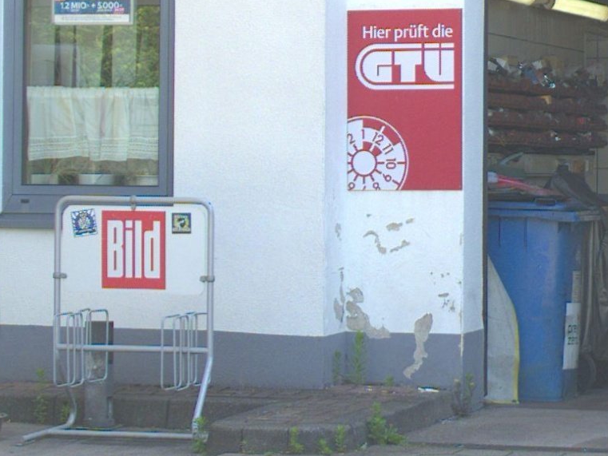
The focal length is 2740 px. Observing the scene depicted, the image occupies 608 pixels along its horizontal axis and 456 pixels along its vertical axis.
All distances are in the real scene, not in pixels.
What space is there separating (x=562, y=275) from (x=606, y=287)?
1.78 feet

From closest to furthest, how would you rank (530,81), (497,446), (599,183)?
(497,446) < (530,81) < (599,183)

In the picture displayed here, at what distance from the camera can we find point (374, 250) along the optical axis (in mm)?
13826

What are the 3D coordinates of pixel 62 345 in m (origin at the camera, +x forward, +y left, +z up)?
(14.06, 1.23, -0.59)

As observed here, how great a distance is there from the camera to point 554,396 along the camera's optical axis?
1430 cm

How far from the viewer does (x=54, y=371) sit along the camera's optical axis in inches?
553

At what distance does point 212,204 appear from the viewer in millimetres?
12671

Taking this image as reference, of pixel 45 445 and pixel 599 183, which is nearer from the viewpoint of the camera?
pixel 45 445

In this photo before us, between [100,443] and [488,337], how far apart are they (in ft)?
6.88

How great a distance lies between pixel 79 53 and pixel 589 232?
2.84m

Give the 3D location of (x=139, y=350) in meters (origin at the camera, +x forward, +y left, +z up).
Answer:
(12.84, 0.77, -0.57)

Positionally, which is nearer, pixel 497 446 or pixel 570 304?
pixel 497 446

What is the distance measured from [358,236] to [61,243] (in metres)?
1.55

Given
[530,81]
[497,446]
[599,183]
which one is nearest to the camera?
[497,446]

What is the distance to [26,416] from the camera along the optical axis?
13530 millimetres

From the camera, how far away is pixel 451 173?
13639 mm

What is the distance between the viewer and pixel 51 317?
1405 cm

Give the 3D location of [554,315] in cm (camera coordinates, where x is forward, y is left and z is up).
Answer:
(1427, -131, -45)

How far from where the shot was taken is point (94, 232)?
12861 millimetres

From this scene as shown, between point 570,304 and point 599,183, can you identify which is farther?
point 599,183

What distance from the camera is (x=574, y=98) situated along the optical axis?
52.8 ft

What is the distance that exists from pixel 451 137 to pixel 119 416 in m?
2.15

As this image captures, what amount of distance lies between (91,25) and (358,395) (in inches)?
93.2
